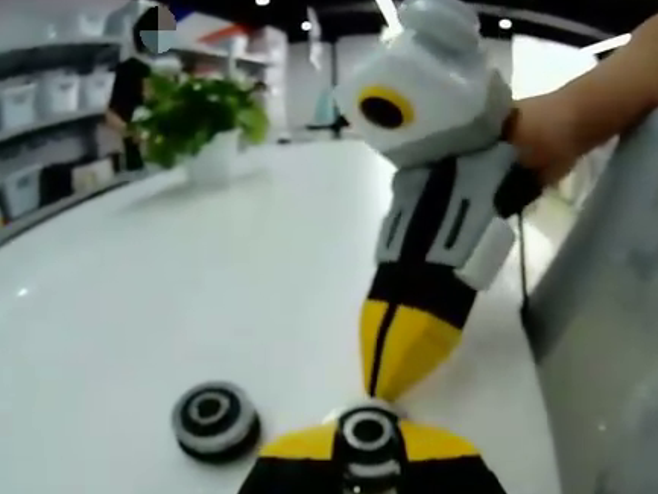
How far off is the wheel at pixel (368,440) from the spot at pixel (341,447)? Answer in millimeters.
15 millimeters
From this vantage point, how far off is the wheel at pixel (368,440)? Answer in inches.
4.5 inches
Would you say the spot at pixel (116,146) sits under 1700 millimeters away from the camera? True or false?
false
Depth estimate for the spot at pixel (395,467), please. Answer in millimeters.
103 millimeters
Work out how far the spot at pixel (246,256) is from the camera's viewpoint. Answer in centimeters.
34.1 centimeters
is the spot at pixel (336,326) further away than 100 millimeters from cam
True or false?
true
